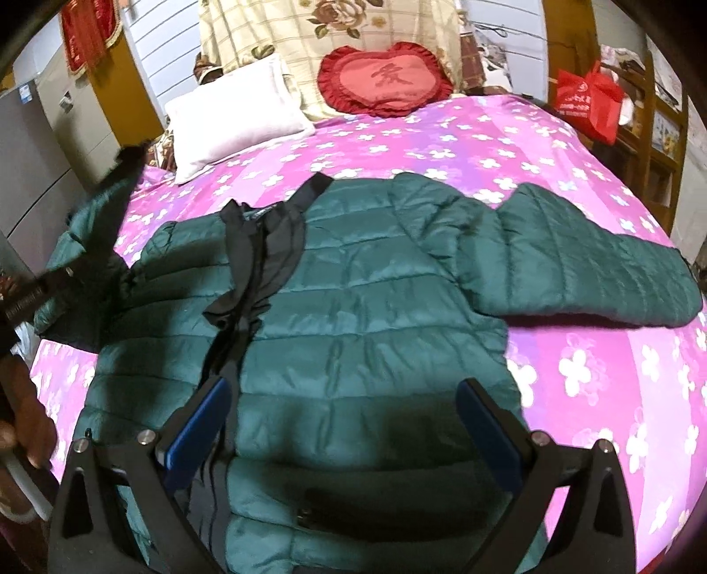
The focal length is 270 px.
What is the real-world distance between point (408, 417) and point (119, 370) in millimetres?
292

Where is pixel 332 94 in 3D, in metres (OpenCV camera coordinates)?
(-0.032, -0.697, 0.715)

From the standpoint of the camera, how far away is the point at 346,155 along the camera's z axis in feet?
1.50

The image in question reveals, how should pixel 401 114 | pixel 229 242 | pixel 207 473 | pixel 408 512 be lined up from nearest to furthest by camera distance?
1. pixel 408 512
2. pixel 207 473
3. pixel 229 242
4. pixel 401 114

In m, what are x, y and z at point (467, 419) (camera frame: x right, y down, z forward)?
(0.050, 0.047, 0.092)

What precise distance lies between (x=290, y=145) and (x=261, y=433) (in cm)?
62.7

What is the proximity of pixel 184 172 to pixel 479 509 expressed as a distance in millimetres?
869

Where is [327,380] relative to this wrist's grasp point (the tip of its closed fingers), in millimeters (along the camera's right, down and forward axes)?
(-11, 17, 48)

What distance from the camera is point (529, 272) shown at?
160mm

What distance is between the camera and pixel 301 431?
0.16 meters

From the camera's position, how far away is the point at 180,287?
0.907ft

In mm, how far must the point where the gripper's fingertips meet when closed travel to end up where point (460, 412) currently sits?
58

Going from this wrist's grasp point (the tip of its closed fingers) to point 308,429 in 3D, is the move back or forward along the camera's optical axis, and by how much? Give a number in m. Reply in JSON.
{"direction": "forward", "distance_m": 0.027}

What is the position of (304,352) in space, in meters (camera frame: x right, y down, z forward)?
(-0.027, 0.037, 0.195)

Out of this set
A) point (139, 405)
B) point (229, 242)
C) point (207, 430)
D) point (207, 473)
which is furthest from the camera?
point (229, 242)

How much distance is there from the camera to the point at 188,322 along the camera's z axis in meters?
0.24

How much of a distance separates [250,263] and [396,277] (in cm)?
14.3

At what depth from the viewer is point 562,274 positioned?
0.15m

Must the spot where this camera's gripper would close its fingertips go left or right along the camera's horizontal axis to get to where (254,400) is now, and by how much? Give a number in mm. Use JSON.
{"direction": "left", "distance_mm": 63}

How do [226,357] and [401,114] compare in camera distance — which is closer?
[226,357]

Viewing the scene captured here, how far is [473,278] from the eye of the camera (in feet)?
0.60

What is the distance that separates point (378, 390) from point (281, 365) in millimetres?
72

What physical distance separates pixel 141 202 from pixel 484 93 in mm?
1177

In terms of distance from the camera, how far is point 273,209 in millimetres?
317

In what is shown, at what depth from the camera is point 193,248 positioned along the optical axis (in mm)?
317

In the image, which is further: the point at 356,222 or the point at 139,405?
the point at 356,222

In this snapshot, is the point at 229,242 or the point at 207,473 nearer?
the point at 207,473
